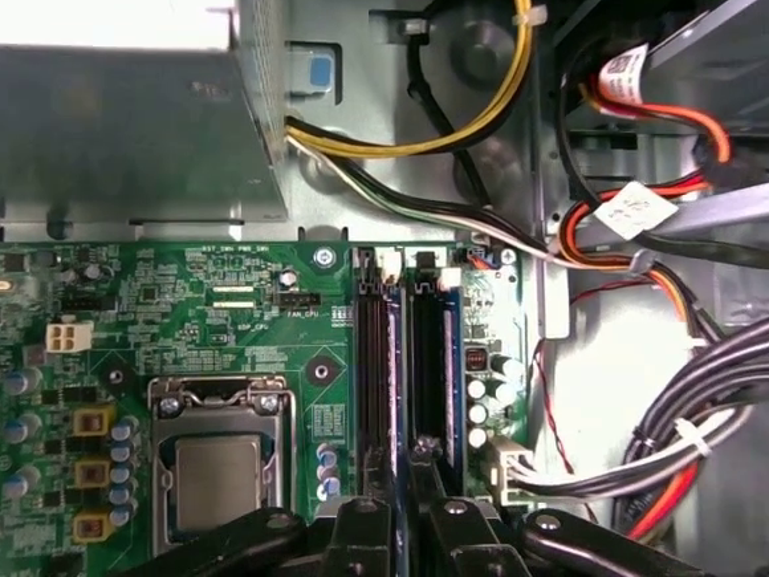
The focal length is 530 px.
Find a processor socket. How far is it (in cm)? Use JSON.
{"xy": [215, 471], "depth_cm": 18.9}
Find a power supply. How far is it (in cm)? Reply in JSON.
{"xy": [92, 72], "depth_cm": 6.7}
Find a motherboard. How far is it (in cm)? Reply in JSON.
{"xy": [145, 300], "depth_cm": 19.5}
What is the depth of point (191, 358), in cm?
19.6
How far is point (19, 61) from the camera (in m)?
0.063
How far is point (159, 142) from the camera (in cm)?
9.9
